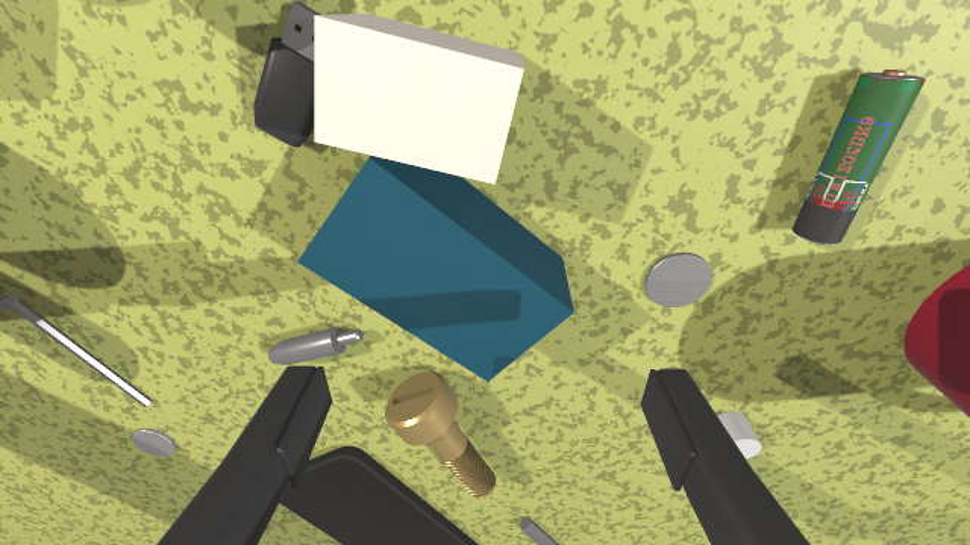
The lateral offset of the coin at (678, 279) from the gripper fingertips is 2.9 inches to the right.
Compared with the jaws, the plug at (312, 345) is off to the left.
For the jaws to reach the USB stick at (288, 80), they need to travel 2.4 inches to the left, 2.2 inches up and 2.7 inches forward.
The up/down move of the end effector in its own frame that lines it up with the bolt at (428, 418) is 2.7 inches down.
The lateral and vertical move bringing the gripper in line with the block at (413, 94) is 0.7 inches to the left and 2.3 inches up.
